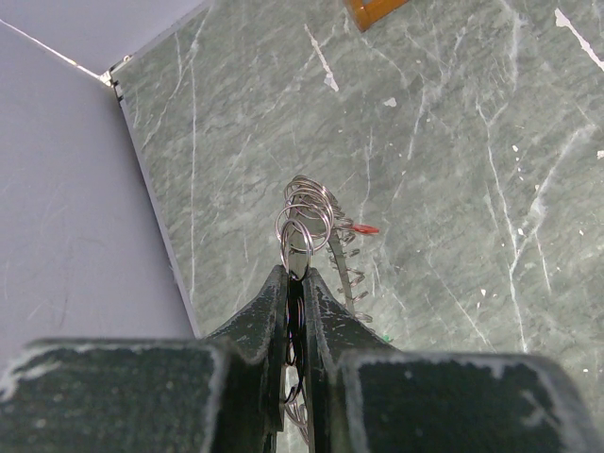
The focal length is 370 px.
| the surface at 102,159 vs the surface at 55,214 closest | the surface at 55,214 |
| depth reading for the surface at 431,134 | 39.1 cm |
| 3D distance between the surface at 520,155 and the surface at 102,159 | 50.5 cm |
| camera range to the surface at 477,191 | 36.9 cm |
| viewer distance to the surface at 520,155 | 35.9 cm |
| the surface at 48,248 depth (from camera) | 36.1 cm |
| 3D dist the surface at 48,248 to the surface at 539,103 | 50.4 cm |
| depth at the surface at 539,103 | 36.0 cm |
